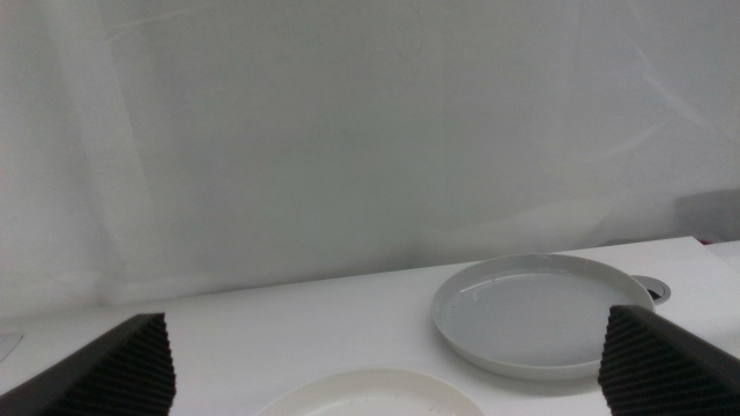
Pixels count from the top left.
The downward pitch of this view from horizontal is 18 degrees.
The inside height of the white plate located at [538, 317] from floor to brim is 1.5 centimeters.
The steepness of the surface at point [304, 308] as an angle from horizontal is 0 degrees.
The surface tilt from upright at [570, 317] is 89 degrees.
